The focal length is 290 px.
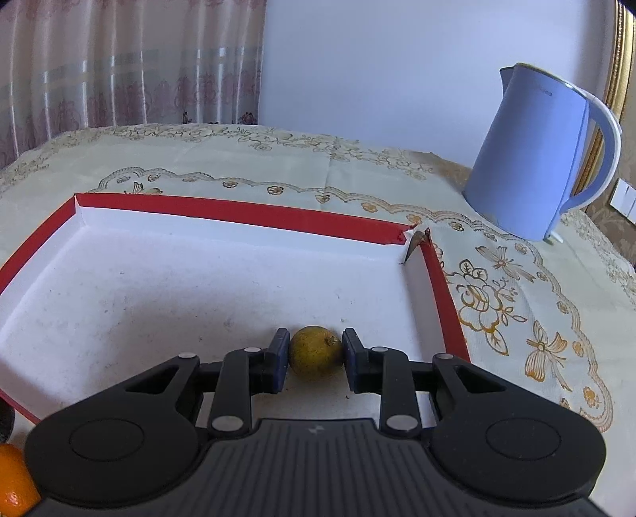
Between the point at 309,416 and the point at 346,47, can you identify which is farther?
the point at 346,47

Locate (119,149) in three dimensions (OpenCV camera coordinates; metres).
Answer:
(-0.324, -0.191, 0.392)

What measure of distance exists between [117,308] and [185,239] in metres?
0.084

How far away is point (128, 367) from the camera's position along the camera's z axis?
0.464 feet

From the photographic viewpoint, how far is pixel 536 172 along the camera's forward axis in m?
0.293

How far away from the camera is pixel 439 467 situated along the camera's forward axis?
0.138 feet

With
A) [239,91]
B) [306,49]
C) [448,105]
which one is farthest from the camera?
[239,91]

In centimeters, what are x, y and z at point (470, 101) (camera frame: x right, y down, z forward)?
(50.9, -53.0, 76.7)

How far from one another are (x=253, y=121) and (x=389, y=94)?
618mm

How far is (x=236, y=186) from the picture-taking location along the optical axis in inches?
12.60

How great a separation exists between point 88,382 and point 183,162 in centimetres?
31.4

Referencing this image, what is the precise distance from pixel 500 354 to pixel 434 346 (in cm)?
7.1

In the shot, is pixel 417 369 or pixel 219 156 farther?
pixel 219 156

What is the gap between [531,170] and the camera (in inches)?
11.62

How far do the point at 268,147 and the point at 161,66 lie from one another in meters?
0.683

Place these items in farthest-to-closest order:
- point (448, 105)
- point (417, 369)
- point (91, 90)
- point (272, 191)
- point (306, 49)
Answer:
1. point (306, 49)
2. point (448, 105)
3. point (91, 90)
4. point (272, 191)
5. point (417, 369)

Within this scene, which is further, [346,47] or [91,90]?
[346,47]

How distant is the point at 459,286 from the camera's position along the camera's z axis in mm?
239

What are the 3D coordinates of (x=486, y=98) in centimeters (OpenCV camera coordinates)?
(55.3, -53.5, 73.3)

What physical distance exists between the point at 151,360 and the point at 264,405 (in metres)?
0.071

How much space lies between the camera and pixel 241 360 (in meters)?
0.088

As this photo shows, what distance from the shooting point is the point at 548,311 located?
22.5 cm

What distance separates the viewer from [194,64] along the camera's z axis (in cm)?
84.2
